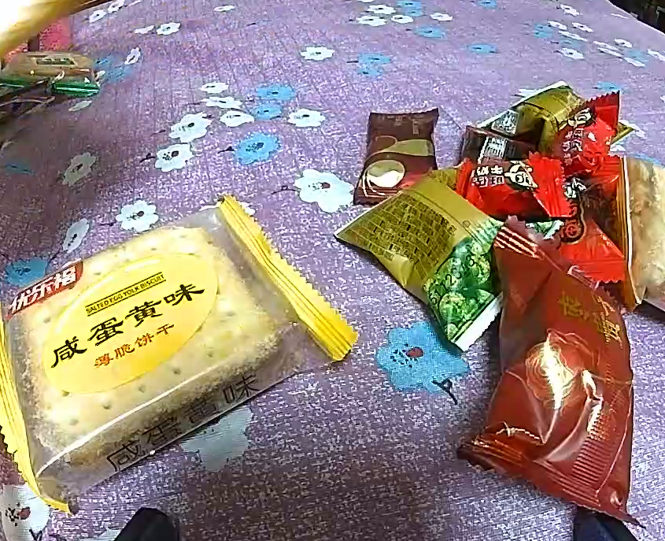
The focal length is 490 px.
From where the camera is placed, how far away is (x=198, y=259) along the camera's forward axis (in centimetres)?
14.2

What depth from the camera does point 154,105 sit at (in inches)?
10.60

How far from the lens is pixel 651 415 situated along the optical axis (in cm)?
11.2

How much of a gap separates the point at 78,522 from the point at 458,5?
18.48 inches

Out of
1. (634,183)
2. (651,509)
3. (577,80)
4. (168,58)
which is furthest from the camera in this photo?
(168,58)

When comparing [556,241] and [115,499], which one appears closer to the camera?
[115,499]

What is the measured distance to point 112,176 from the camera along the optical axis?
0.215 m

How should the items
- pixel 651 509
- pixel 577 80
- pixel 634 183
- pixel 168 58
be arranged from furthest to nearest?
pixel 168 58 → pixel 577 80 → pixel 634 183 → pixel 651 509

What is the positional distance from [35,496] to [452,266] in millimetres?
134

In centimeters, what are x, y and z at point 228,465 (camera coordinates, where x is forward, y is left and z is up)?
(11.4, 2.7, -4.8)

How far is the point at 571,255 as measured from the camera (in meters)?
0.135

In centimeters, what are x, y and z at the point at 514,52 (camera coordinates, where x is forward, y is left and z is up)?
(31.5, -12.7, 16.8)

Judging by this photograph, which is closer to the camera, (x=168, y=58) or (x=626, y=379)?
(x=626, y=379)

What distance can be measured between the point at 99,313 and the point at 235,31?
0.319 meters

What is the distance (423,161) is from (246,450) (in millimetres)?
129

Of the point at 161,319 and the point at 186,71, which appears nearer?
the point at 161,319

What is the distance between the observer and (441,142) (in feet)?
0.719

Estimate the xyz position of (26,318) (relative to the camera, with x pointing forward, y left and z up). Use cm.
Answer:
(12.3, 9.1, -0.9)

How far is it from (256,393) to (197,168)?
0.125 m

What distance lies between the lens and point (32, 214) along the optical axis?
20.3cm

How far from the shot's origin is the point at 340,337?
0.423 ft

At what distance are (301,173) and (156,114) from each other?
0.119 metres

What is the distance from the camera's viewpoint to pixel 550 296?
0.107 metres
